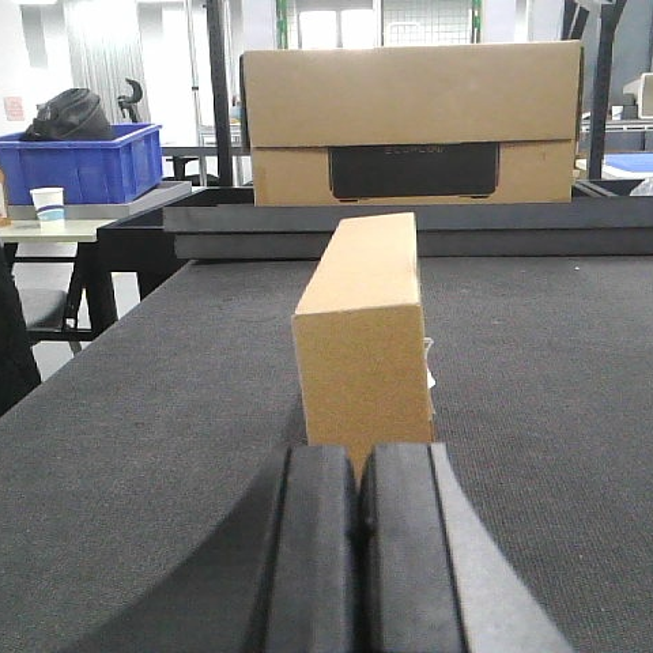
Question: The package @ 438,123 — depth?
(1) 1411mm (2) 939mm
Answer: (2) 939mm

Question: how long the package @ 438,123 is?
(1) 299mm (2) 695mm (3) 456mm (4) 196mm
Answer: (3) 456mm

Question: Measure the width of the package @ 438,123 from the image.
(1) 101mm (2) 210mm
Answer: (2) 210mm

